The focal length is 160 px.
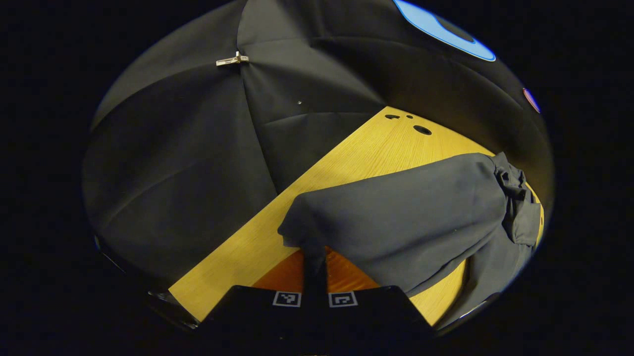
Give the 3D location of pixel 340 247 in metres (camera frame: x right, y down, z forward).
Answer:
(0.024, 0.073, 0.144)

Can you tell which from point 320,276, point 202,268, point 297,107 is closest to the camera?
point 320,276

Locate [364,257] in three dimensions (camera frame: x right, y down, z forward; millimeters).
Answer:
(46, 83, 133)

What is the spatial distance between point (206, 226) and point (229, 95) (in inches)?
20.93

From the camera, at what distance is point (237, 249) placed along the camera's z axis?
14.0cm

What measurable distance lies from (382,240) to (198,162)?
51.1 cm

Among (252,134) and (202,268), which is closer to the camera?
(202,268)

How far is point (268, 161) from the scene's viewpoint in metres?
0.55

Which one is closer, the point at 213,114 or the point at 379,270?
the point at 379,270

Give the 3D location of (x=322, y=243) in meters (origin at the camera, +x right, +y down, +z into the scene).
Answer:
(0.006, 0.069, 0.147)

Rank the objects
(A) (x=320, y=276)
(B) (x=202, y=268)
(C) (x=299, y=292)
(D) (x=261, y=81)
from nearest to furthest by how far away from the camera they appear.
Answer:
(C) (x=299, y=292) < (A) (x=320, y=276) < (B) (x=202, y=268) < (D) (x=261, y=81)

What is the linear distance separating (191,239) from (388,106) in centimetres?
95.8

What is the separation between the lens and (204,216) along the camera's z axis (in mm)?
467

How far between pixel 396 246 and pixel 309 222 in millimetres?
98

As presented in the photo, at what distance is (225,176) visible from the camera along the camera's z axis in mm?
471

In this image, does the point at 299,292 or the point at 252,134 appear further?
the point at 252,134

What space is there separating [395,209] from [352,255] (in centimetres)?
8.0

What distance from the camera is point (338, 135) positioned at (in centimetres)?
57.1

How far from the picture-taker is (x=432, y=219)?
153 millimetres

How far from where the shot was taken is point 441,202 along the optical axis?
168 mm

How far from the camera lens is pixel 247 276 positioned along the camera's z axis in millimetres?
117

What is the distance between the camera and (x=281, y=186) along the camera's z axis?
24.99 inches

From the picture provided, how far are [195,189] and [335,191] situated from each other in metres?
0.47
